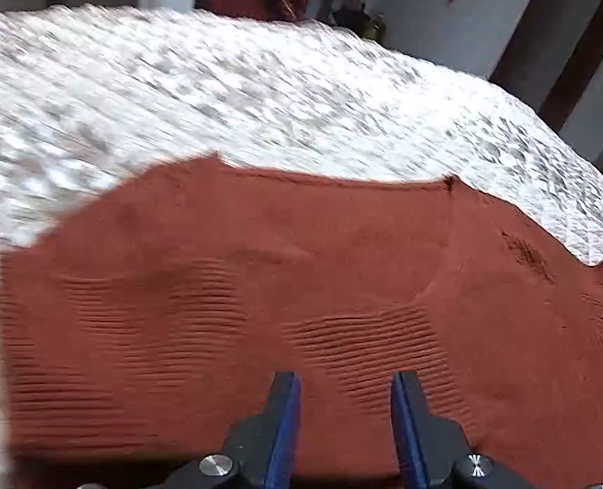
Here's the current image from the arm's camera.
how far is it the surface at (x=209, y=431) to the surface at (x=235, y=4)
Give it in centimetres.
Approximately 112 cm
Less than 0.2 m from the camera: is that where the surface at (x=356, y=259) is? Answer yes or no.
No
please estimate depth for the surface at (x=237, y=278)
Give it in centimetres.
Approximately 21 cm
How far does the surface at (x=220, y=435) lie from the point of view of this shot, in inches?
Approximately 6 in
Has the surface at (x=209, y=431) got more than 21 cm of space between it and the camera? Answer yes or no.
No
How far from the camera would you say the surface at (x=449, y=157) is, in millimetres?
Approximately 393 mm
